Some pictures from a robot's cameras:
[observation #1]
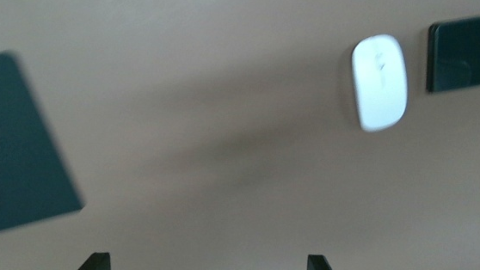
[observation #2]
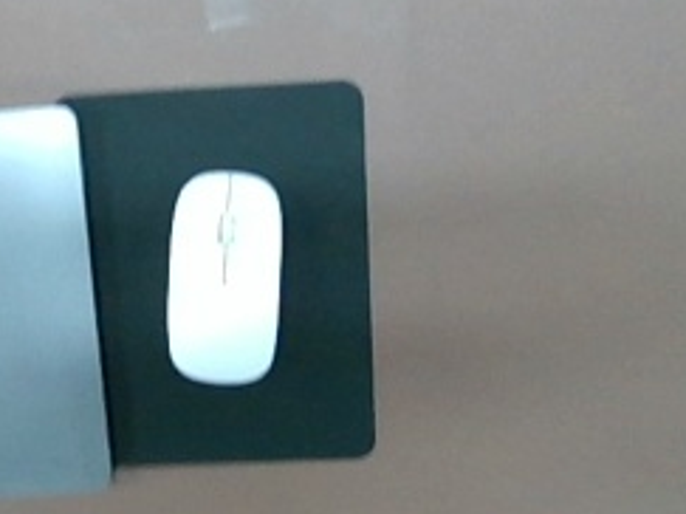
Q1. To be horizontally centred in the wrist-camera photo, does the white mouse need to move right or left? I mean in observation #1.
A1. left

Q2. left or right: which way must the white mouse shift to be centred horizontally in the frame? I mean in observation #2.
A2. right

